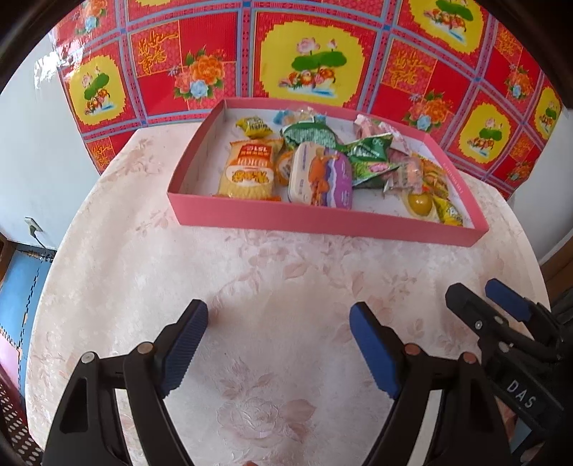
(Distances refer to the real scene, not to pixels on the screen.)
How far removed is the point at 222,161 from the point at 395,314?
0.629ft

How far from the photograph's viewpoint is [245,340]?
0.373 ft

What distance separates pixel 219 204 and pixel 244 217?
0.76 inches

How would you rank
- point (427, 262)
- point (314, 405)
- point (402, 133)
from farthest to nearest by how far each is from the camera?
point (402, 133)
point (427, 262)
point (314, 405)

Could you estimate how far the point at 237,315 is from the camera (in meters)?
0.121

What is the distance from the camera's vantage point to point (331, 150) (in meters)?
0.161

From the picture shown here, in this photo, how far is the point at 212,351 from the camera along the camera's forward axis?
10.8cm

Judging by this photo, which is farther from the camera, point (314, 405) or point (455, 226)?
point (455, 226)

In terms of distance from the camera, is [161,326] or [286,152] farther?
[286,152]

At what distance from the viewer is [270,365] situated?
107mm

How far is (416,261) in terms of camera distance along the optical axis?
0.496 feet

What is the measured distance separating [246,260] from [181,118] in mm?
229

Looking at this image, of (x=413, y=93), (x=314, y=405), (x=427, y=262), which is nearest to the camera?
(x=314, y=405)

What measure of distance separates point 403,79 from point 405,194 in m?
0.152

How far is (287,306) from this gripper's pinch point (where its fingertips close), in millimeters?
8

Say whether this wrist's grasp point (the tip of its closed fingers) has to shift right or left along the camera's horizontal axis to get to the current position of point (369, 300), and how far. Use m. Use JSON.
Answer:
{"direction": "right", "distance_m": 0.060}

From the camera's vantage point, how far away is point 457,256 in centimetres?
15.7

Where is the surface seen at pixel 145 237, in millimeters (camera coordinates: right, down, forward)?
(-99, -6, 144)

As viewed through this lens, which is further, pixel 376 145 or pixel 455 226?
pixel 376 145

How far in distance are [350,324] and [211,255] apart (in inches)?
3.83

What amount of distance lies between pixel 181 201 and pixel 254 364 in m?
0.107

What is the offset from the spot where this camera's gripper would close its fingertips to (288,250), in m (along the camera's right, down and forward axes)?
(0.008, -0.031, 0.017)

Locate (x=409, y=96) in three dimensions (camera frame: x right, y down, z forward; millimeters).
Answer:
(166, -186, 192)

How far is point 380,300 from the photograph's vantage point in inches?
5.18

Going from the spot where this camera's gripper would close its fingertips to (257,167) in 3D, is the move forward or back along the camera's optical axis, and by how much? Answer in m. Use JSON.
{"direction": "forward", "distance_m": 0.025}

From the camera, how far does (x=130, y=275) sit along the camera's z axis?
4.96 inches

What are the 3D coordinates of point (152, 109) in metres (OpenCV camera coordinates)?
(-0.168, -0.181, 0.217)
